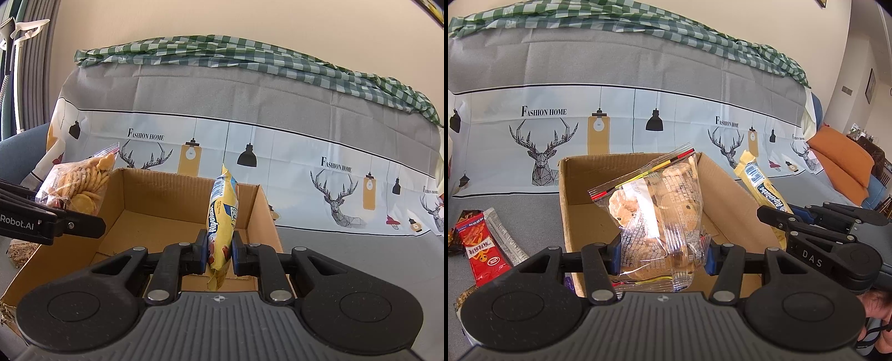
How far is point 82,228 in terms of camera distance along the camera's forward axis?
126 millimetres

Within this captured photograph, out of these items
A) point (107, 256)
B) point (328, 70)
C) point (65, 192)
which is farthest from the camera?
point (328, 70)

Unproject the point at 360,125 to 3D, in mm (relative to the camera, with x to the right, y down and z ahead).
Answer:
(481, -208, 572)

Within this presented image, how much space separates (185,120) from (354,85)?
1.932 feet

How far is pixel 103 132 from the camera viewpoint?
0.61 meters

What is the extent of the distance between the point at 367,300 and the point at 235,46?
0.70 meters

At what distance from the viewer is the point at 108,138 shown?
1.994 ft

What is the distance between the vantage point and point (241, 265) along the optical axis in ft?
0.30

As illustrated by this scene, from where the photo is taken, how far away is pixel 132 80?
1.884 ft

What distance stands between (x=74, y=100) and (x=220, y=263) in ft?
2.49

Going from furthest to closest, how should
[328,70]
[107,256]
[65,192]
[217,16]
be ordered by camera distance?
[217,16]
[328,70]
[107,256]
[65,192]

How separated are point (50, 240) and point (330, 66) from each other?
2.641 feet

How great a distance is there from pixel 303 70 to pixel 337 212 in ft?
1.48

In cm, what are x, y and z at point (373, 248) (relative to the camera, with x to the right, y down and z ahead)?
(40.4, 16.4, 42.1)

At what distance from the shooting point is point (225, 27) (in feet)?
2.07

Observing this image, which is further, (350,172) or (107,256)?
(350,172)

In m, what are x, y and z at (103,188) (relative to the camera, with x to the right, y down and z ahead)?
(-0.103, 0.002, 0.162)

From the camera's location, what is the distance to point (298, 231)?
47.4cm

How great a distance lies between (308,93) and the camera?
0.56 m

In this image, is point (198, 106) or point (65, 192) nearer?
point (65, 192)

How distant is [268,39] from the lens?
0.64 meters

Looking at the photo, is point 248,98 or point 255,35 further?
point 255,35

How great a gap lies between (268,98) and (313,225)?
38.6 centimetres
